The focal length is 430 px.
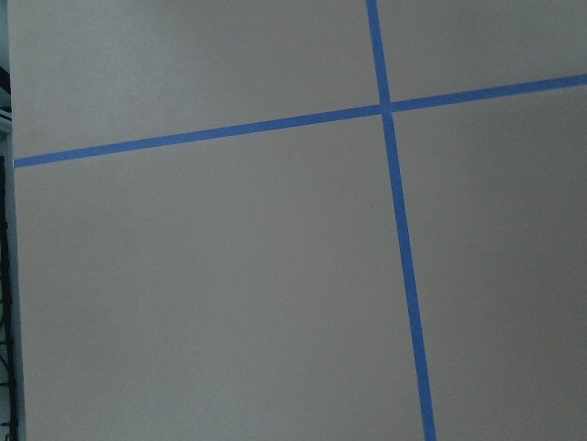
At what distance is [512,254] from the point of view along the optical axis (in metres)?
0.38

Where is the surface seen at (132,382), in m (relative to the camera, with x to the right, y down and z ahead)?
(-0.159, 0.157, 0.419)

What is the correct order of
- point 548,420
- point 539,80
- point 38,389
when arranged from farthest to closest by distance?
point 38,389, point 539,80, point 548,420

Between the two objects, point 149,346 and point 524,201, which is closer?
point 524,201

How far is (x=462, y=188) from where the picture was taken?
39.4cm

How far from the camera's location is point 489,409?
37.3 centimetres

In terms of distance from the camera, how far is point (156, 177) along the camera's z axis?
1.425 feet

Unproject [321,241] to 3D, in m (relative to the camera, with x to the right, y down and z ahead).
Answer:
(0.026, 0.017, 0.406)

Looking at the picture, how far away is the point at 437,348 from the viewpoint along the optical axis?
38.4 centimetres

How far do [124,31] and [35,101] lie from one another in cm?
12.3

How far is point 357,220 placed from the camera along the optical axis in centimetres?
40.4

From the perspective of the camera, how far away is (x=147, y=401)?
1.362 ft

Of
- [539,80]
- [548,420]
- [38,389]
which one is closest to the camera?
[548,420]

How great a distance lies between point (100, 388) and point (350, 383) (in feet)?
0.81

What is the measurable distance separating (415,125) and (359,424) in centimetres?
28.1

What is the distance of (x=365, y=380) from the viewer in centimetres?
39.0

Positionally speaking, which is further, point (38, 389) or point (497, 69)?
point (38, 389)

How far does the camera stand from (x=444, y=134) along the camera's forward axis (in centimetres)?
40.1

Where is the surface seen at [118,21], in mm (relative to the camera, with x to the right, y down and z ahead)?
(-188, -216, 456)

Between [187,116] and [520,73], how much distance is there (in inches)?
12.74

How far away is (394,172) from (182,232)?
0.21 meters

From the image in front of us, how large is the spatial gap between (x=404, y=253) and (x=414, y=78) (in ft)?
0.55

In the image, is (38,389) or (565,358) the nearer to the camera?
(565,358)
